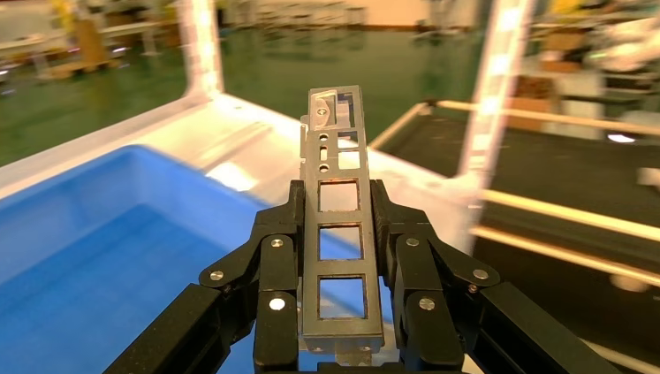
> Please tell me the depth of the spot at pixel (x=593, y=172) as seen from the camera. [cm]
120.0 centimeters.
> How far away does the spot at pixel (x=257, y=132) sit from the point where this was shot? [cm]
64.3 centimeters.
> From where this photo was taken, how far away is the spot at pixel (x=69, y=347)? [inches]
12.2 inches.
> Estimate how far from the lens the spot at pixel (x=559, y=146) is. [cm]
135.2 centimeters.
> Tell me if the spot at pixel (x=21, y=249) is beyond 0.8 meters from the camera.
No.
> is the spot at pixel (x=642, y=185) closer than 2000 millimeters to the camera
Yes.
